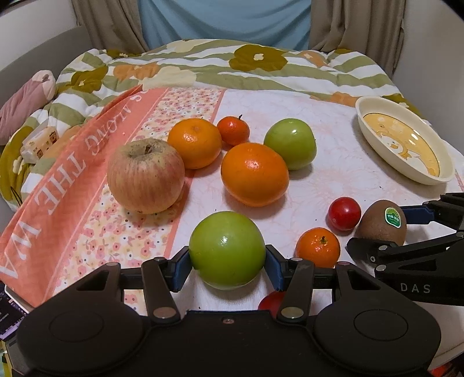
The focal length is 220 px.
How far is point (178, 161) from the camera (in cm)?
17.9
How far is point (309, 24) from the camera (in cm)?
98.3
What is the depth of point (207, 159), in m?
0.217
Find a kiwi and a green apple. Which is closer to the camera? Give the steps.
Kiwi: pixel (380, 223), depth ≈ 14.9 cm
Green apple: pixel (226, 245), depth ≈ 12.1 cm
Comparison: 12.1 < 14.9
Closer to the camera: green apple
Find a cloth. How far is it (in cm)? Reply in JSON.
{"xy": [281, 24], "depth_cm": 103.8}
